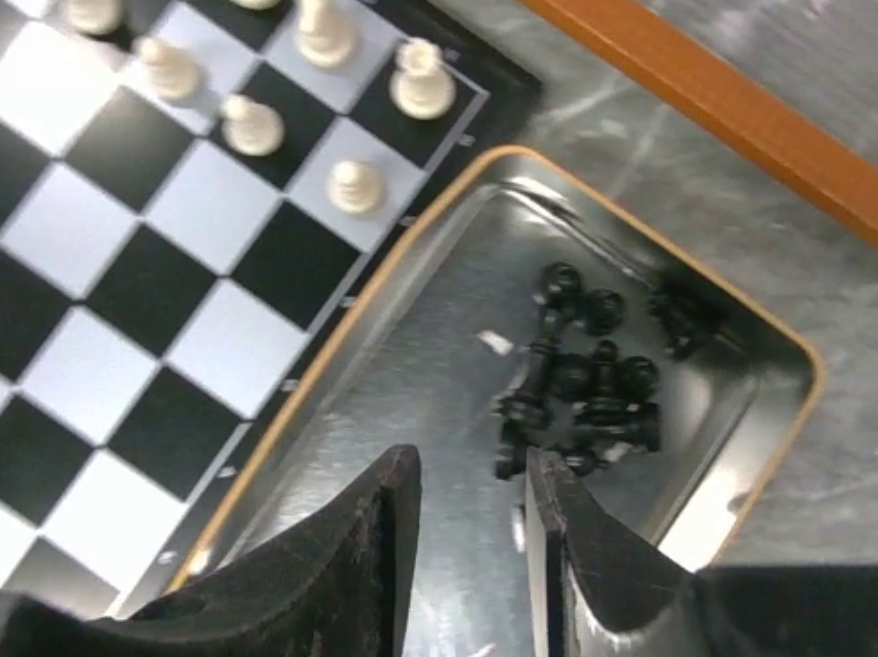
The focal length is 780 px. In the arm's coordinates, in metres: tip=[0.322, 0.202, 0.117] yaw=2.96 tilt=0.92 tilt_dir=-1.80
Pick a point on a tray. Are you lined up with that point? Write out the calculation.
Tray: at (405, 382)
Where the gripper would land if lowered straight down: (468, 442)
Error right in the picture ~ -0.020 m
Error up in the picture ~ 0.021 m
Picture right, in the arm's axes = (cos(yaw), sin(yaw)) = (cos(2.96), sin(2.96)) = (-0.984, 0.181)
Picture up, in the arm's axes = (-sin(yaw), cos(yaw)) = (-0.181, -0.984)
Move = error right * picture right + error up * picture up = -0.020 * (-0.984, 0.181) + 0.021 * (-0.181, -0.984) = (0.016, -0.024) m
New position = tip + move = (0.322, 0.202) + (0.016, -0.024) = (0.338, 0.178) m
Length of the move = sqrt(0.016**2 + (-0.024)**2) = 0.029 m
Lined up (within 0.02 m)? 0.029 >= 0.02, so no
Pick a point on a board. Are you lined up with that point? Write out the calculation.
Board: at (42, 285)
Where the gripper would land if lowered straight down: (468, 442)
Error right in the picture ~ -0.131 m
Error up in the picture ~ 0.050 m
Picture right, in the arm's axes = (cos(yaw), sin(yaw)) = (cos(2.96), sin(2.96)) = (-0.984, 0.181)
Picture up, in the arm's axes = (-sin(yaw), cos(yaw)) = (-0.181, -0.984)
Move = error right * picture right + error up * picture up = -0.131 * (-0.984, 0.181) + 0.050 * (-0.181, -0.984) = (0.120, -0.073) m
New position = tip + move = (0.322, 0.202) + (0.120, -0.073) = (0.442, 0.129) m
Length of the move = sqrt(0.120**2 + (-0.073)**2) = 0.140 m
Lined up (within 0.02 m)? 0.140 >= 0.02, so no
